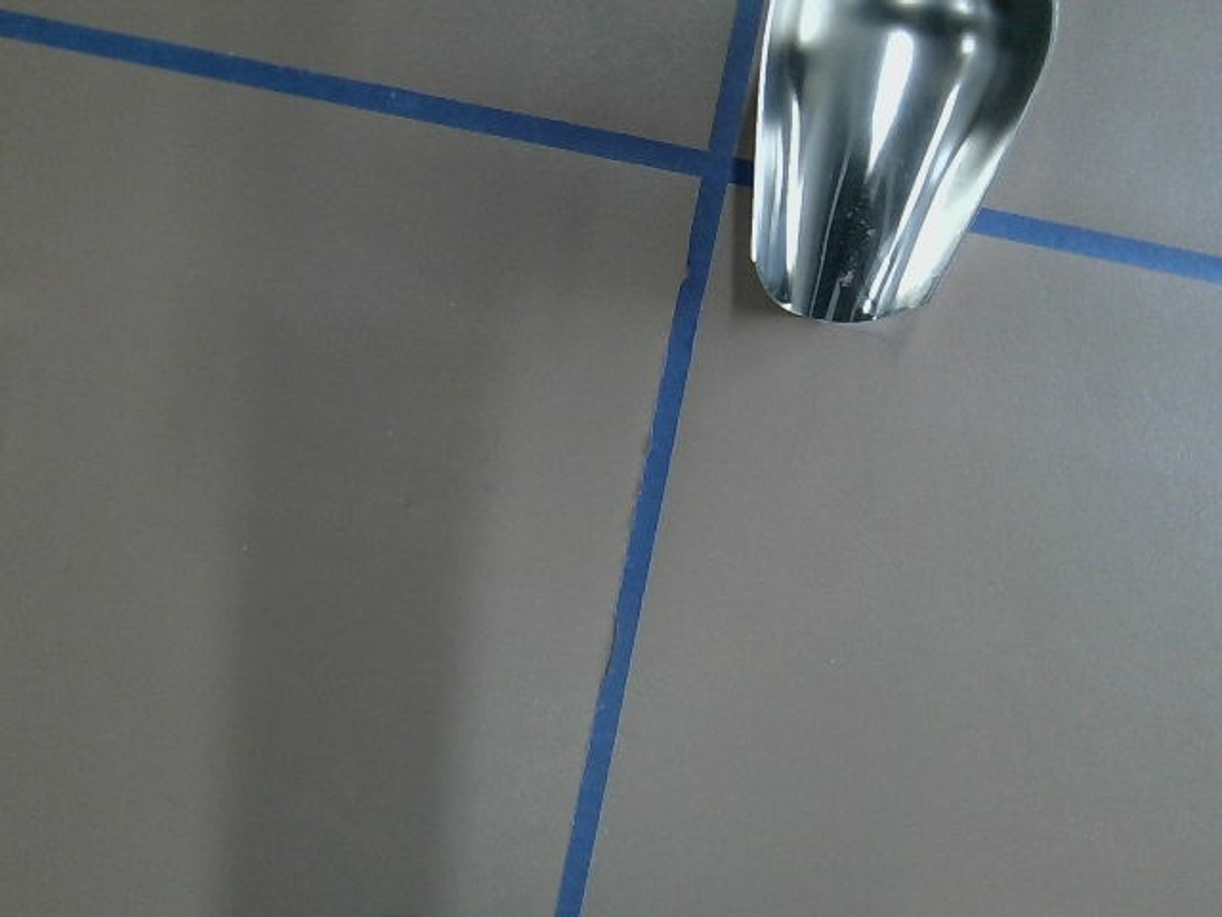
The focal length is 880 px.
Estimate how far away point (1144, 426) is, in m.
0.351
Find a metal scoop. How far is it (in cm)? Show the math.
Location: (842, 86)
Edge pixels: (756, 151), (1000, 164)
Span in pixels = sqrt((1000 - 756)**2 + (164 - 151)**2) = 244 px
True span ~ 8.6 cm
Depth = focal length * true span / span in pixels = 880 * 8.6 / 244 = 31.0 cm
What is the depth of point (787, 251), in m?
0.327
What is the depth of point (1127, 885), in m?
0.362
